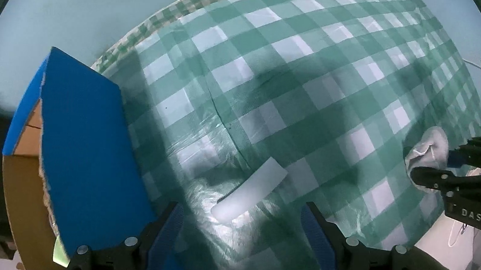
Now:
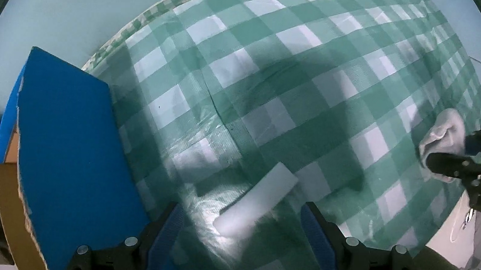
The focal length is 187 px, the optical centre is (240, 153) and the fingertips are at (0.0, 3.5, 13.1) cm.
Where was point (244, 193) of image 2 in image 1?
[239, 184]
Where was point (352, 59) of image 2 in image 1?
[341, 66]
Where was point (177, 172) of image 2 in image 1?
[181, 166]
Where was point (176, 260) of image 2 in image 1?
[177, 248]
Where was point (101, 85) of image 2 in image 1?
[112, 86]
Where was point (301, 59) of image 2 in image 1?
[293, 67]
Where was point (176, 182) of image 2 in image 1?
[180, 175]
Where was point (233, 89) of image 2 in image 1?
[232, 94]
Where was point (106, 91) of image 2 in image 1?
[117, 92]
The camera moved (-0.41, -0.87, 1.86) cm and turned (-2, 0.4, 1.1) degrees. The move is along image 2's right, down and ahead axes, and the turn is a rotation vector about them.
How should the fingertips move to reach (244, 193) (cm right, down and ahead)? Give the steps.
Match in image 1: (239, 184)
Lens distortion: small
Without the rotation = (239, 184) rotated by (2, -0.4, -1.1) degrees = (238, 177)
Disparity in y = 177 - 193 = -16 px
Pixels from centre = 177 - 153 = 24 px
Depth = (focal length · move down - pixels from centre · move ahead) / disparity = (187 · (-0.87) - 24 · 1.86) / (-16) = (-162.69 - 44.64) / (-16) = -207.33 / (-16) = 13.0 cm
Right of the camera = (x - centre x) · depth / focal length = (244 - 240) · 13.0 / 187 = 0.3 cm
Down from the camera = (y - centre y) · depth / focal length = (193 - 153) · 13.0 / 187 = 2.8 cm
From the fingertips = (right, down, depth) - fingertips = (0.3, 2.8, 13.0) - (0.0, 3.5, 13.1) = (0.3, -0.7, -0.1) cm
Between the fingers? yes
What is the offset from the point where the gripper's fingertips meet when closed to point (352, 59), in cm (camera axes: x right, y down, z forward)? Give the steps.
Match in image 1: (341, 66)
Lens distortion: too large to triangulate
Depth ≈ 13.7 cm
Right of the camera ≈ 10.6 cm
Down from the camera ≈ -8.9 cm
From the fingertips = (right, down, depth) - fingertips = (10.6, -8.9, 13.7) - (0.0, 3.5, 13.1) = (10.6, -12.4, 0.6) cm
Between the fingers? no
